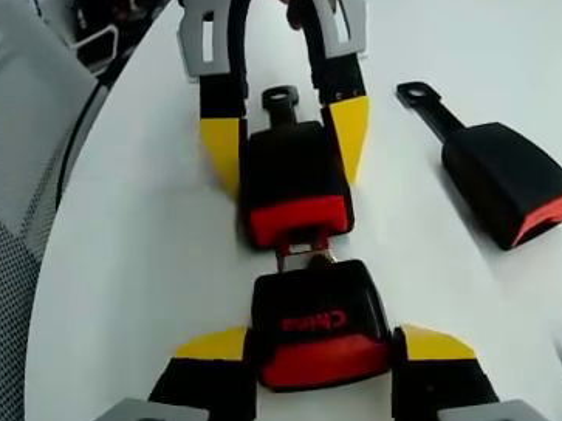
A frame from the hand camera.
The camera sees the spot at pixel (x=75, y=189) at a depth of 9.0 in.
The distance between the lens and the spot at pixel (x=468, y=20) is 13.4 in.
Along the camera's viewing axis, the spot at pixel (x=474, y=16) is 13.8 in out.
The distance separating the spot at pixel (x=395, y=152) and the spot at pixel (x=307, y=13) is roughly 4.0 in.
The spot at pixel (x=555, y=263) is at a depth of 4.9 in.
